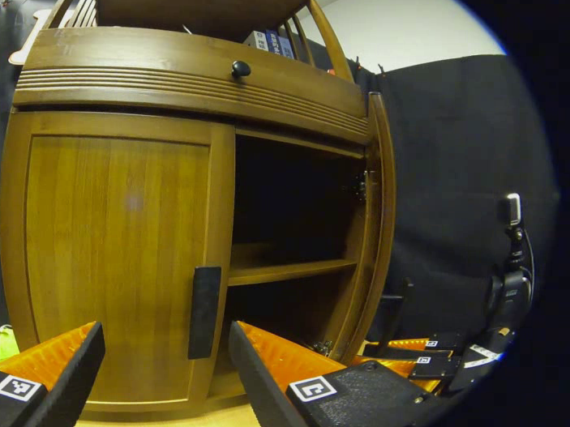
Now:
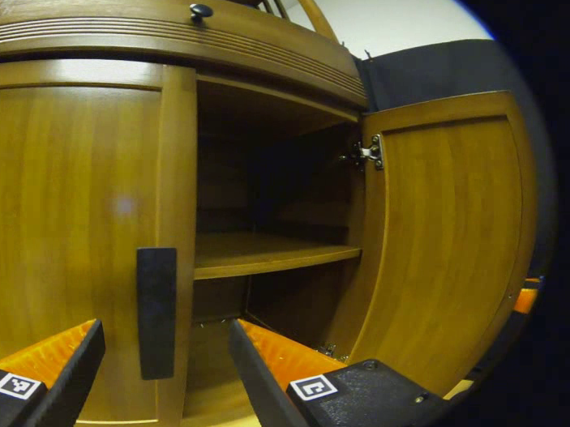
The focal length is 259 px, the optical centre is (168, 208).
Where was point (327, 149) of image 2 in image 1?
[336, 174]
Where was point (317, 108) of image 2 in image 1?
[327, 150]
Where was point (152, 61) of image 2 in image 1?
[201, 119]
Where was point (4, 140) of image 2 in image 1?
[88, 184]
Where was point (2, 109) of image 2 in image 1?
[84, 157]
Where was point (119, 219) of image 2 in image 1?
[179, 246]
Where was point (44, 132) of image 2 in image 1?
[122, 180]
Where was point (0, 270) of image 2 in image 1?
[85, 283]
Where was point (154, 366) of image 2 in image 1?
[199, 349]
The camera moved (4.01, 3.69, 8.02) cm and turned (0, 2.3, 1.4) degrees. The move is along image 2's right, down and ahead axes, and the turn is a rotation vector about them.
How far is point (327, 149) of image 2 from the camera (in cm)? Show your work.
Same point in image 1: (336, 174)
Lens distortion: too large to triangulate
Depth by eye ≈ 37.1 cm
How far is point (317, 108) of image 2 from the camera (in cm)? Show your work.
Same point in image 1: (327, 150)
Lens distortion: too large to triangulate
Depth by eye ≈ 26.7 cm
